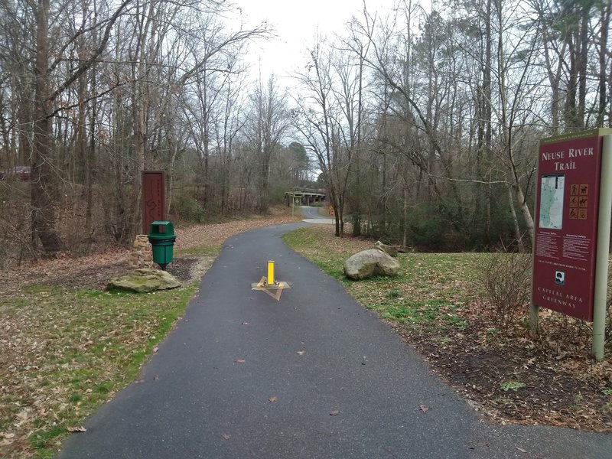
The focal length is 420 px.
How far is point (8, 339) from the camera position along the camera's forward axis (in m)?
6.02

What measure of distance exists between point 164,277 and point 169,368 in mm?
5196

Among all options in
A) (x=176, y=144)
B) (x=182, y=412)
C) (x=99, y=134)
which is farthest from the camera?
(x=176, y=144)

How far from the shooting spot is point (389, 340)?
6.02m

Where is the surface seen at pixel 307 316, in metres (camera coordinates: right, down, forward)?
(0.03, 1.54, 7.37)

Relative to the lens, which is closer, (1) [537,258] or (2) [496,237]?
(1) [537,258]

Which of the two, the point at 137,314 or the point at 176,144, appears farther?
the point at 176,144

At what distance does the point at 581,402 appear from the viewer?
383 centimetres

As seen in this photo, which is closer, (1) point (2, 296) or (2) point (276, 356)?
(2) point (276, 356)

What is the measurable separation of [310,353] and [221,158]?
40671 millimetres

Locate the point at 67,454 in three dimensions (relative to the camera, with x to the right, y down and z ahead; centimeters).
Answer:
(-184, 174, 322)

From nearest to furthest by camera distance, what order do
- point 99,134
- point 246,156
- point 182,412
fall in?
point 182,412
point 99,134
point 246,156

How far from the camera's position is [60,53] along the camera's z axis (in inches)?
457

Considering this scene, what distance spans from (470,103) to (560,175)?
13677 mm

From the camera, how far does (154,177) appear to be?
41.2ft

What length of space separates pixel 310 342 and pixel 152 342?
2266 mm

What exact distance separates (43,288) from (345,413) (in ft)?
29.4

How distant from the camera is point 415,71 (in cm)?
2181

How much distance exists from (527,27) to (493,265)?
4.64m

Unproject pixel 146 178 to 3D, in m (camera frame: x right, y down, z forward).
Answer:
(-4.80, -1.53, 12.52)

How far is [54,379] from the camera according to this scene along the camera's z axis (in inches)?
183

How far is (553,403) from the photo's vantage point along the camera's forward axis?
386 centimetres

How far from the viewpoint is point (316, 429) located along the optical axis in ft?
11.6
